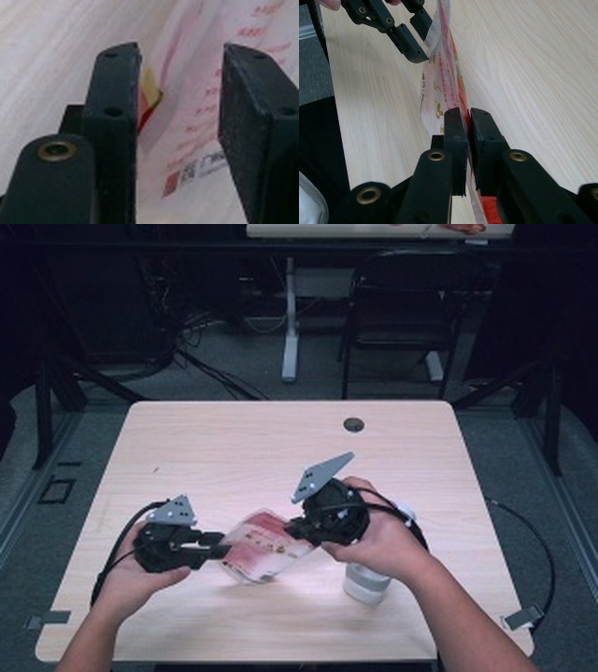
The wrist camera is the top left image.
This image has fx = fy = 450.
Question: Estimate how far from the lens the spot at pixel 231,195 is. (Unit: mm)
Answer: Around 211 millimetres.

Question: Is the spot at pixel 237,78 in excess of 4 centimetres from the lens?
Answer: yes

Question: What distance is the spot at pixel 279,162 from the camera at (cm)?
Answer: 8.0 centimetres from the camera.

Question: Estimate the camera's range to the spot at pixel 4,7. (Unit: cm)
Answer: Maybe 24.1 centimetres.

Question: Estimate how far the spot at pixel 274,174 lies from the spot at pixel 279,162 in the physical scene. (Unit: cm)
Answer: Roughly 0.3 centimetres.

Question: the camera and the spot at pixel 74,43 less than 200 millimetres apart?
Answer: no

